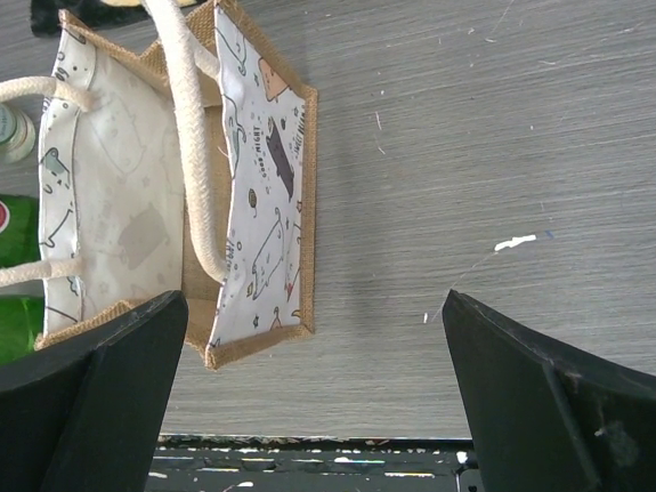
Prompt: I need to know which is nearer the camera, the surface at column 244, row 90 or the surface at column 197, row 171.
Response: The surface at column 197, row 171

Prompt: How far does the surface at column 390, row 475 lie from the point of view of this shot?
Response: 362 millimetres

Prompt: Pick the nearer of the surface at column 542, row 131 and the surface at column 201, row 121.
Response: The surface at column 201, row 121

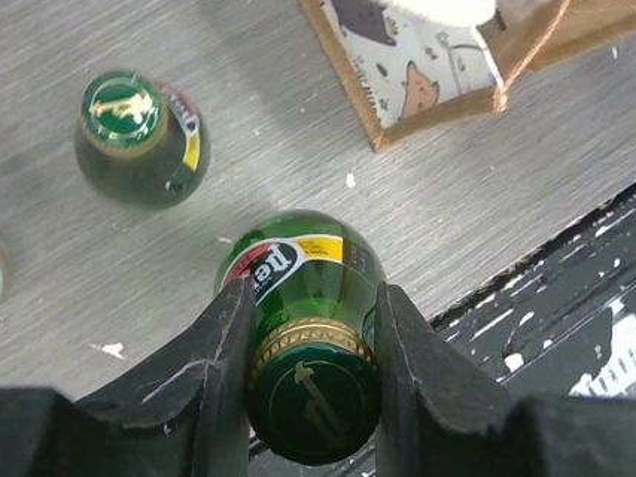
Prompt: I need to know which is nearer the camera, the surface at column 487, row 130 or the surface at column 480, row 455.
Response: The surface at column 480, row 455

Prompt: How far does the surface at column 481, row 55 lie from the point of view of this shot?
Response: 253 millimetres

Prompt: Pick the nearer of the surface at column 163, row 255 and the surface at column 252, row 365.
Response: The surface at column 252, row 365

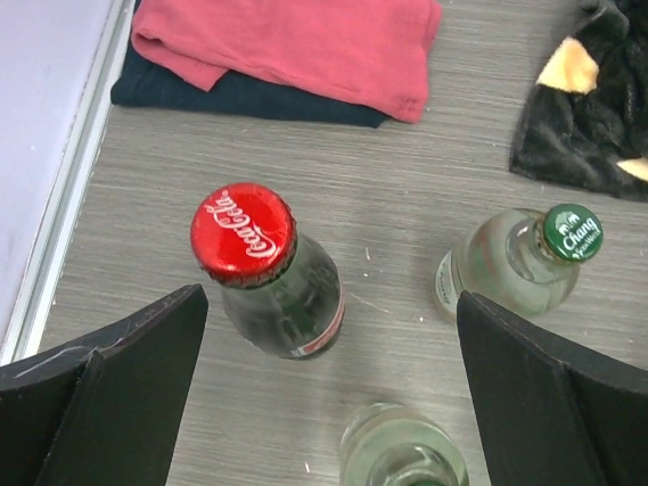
Prompt: I need to know which is nearer the camera, the surface at column 59, row 126 or the surface at column 362, row 433.
Response: The surface at column 362, row 433

Prompt: How far does the surface at column 113, row 107 lie from the point of view of this shot?
Response: 408 millimetres

Prompt: Pick the nearer of the surface at column 581, row 13 and the surface at column 612, row 230.
Response: The surface at column 612, row 230

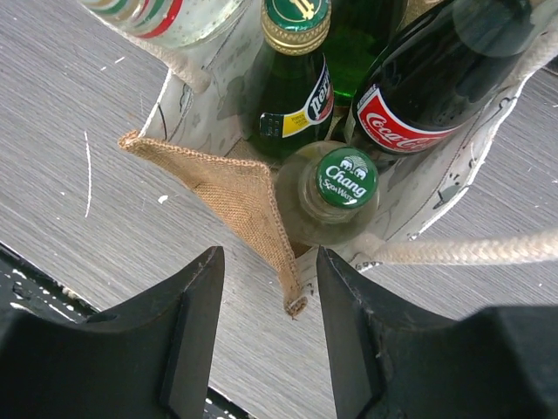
Prompt: How far does the surface at column 357, row 268 lie from the point of view of this shot?
Response: 165 millimetres

Prompt: Pick the nearer of the surface at column 346, row 185 and the surface at column 317, row 227.
Response: The surface at column 346, row 185

